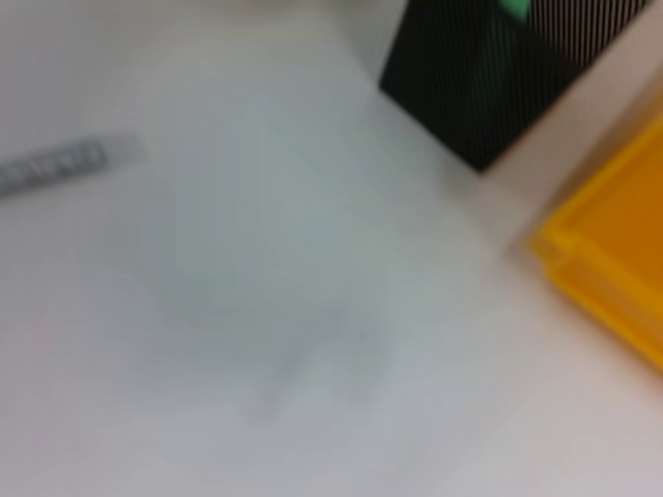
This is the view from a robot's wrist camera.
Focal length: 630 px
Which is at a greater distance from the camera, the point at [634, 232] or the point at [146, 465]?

the point at [634, 232]

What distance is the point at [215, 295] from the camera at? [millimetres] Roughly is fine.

approximately 280 millimetres

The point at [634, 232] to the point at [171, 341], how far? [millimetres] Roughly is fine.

approximately 221 millimetres

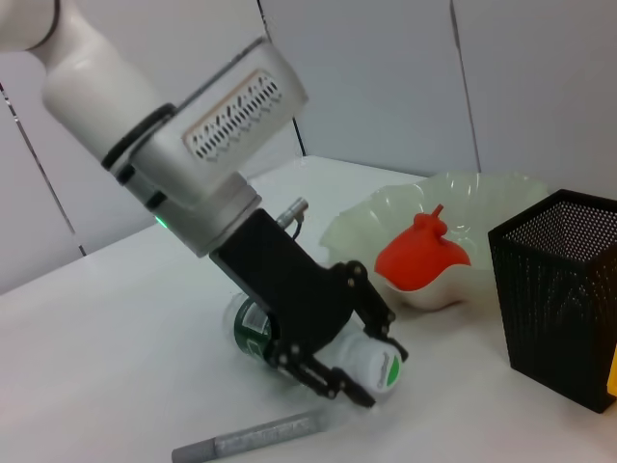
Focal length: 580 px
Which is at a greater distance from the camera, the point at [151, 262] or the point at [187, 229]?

the point at [151, 262]

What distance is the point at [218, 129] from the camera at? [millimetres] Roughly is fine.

approximately 320 millimetres

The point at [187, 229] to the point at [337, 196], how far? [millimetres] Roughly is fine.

approximately 476 millimetres

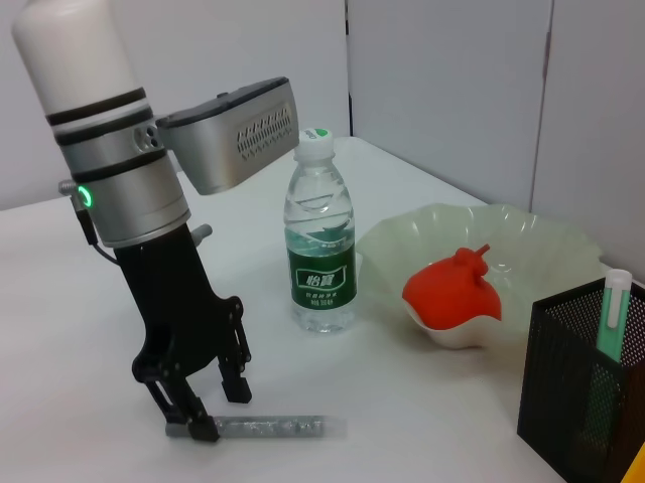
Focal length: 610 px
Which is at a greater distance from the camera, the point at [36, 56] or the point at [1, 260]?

the point at [1, 260]

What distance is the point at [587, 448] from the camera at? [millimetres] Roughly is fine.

approximately 365 millimetres

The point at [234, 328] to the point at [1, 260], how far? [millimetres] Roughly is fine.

approximately 408 millimetres

